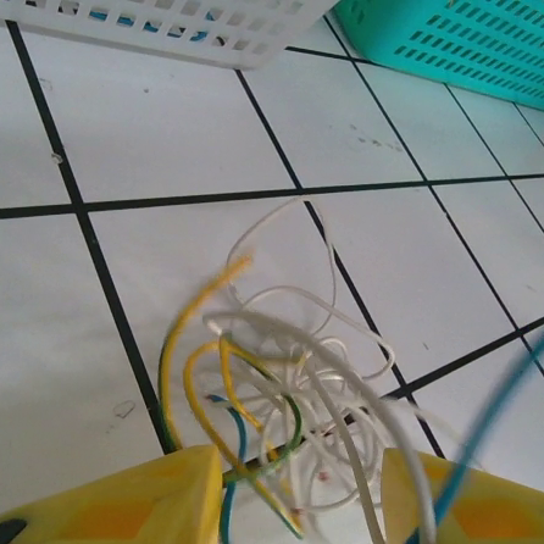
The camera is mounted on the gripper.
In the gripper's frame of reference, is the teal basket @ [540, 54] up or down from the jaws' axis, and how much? Up by 7.5 centimeters
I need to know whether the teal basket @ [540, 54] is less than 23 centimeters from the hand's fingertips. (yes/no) No
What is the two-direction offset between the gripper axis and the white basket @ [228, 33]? Left by 3.1 centimeters, up by 8.2 centimeters
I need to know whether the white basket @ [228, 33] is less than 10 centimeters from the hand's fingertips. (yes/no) No
